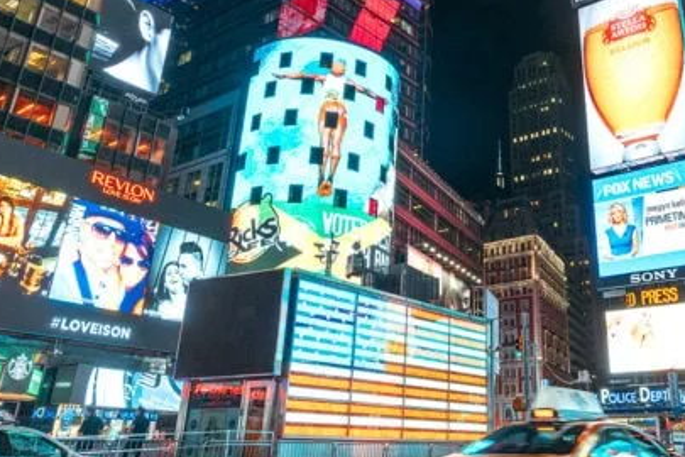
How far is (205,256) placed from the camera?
4776 cm

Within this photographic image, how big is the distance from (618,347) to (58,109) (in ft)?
168

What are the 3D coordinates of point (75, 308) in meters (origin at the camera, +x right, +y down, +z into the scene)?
(-13.76, 3.95, 40.45)

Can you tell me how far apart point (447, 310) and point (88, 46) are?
35709mm

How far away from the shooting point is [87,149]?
50.6m

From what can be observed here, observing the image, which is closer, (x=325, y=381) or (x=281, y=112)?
(x=325, y=381)

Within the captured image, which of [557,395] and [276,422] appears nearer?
[276,422]

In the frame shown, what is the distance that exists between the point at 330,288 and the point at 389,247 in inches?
1016

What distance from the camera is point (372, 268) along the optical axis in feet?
168

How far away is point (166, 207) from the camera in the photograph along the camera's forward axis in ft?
150

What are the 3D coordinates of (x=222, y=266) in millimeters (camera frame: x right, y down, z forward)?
(-7724, 2299, 49545)

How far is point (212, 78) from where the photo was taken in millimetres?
81426

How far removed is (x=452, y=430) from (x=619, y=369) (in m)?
35.9

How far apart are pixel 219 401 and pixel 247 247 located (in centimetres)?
2258

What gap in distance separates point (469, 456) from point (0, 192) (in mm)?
36031

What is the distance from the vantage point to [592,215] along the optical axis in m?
50.6

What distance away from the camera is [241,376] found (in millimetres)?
27978

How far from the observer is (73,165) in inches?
1629

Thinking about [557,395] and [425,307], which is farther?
[557,395]

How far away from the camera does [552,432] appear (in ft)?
26.1

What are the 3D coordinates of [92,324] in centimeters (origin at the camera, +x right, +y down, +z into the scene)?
(-1307, 484, 4105)

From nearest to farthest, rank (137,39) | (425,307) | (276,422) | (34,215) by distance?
(276,422) < (425,307) < (34,215) < (137,39)

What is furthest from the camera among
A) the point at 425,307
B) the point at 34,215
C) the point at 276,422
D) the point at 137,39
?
the point at 137,39
